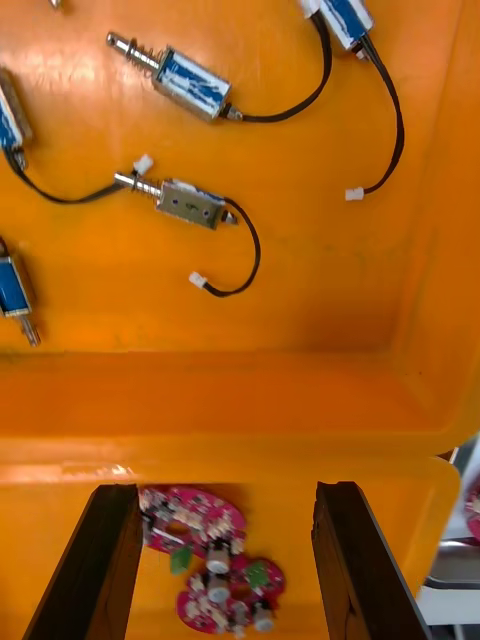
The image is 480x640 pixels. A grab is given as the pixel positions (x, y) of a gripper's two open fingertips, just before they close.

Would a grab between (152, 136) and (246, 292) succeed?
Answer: Yes

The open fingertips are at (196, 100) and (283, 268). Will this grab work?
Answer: No

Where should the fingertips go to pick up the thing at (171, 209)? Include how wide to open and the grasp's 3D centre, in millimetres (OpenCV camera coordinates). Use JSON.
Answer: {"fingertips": [[142, 142], [246, 292]], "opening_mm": 90, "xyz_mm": [-16, -43, 196]}

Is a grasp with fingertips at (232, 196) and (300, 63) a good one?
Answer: No

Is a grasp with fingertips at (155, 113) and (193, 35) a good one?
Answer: Yes

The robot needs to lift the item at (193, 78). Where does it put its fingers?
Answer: [[160, 124], [199, 31]]

